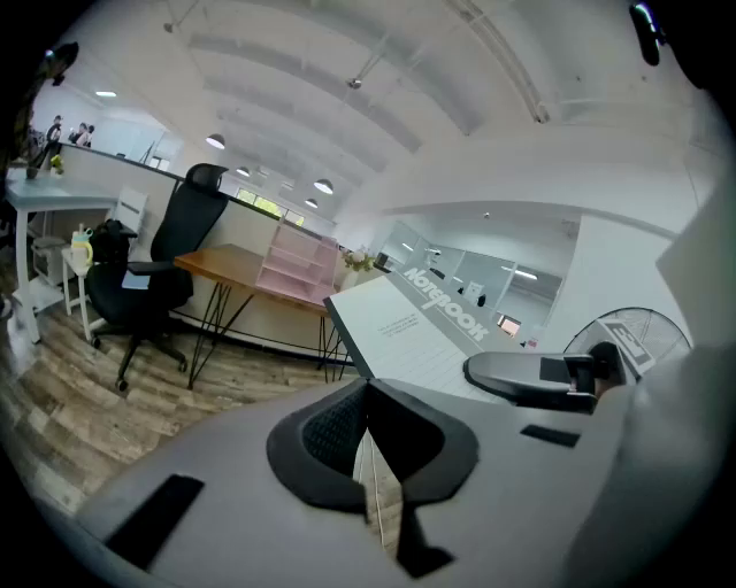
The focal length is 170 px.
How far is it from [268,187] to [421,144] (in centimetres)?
474.5

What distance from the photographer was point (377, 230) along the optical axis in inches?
153.26

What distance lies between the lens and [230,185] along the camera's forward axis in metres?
4.135

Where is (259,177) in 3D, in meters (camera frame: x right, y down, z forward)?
(-3.520, -3.752, 4.415)

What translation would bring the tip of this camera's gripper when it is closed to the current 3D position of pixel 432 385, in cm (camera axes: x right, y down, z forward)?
(4.1, 1.7, 1.0)

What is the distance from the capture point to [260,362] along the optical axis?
1120 mm

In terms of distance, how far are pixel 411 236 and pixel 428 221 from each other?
23.15 inches

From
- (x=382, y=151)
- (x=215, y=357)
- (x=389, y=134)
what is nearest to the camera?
(x=215, y=357)

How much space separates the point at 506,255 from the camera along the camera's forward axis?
9.159 feet

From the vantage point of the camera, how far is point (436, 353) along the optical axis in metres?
0.141

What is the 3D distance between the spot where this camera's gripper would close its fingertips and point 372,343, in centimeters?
4.5

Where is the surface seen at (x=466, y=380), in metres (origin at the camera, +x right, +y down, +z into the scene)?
(0.076, 0.068, 0.117)

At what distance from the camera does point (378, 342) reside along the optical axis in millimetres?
154

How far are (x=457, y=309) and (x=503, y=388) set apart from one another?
0.093 metres

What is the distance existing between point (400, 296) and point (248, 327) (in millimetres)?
1357

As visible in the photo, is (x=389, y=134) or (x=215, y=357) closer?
(x=215, y=357)

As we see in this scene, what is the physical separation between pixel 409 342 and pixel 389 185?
4.054 metres

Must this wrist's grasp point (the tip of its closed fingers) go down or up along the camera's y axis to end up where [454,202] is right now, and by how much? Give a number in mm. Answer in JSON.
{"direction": "up", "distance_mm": 1189}

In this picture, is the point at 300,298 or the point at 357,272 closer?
the point at 300,298

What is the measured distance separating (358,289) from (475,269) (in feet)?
12.892

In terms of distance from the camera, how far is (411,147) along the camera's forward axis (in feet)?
9.548

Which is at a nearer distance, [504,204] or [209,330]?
[209,330]

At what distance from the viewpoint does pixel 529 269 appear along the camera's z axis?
253.0 cm

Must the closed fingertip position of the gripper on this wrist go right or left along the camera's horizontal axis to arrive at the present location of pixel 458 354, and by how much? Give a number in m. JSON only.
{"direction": "right", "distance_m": 0.069}

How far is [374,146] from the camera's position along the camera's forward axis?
10.446 ft

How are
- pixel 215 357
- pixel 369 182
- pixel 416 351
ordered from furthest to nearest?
pixel 369 182 > pixel 215 357 > pixel 416 351

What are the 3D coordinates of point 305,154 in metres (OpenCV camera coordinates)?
(-1.755, -3.861, 3.878)
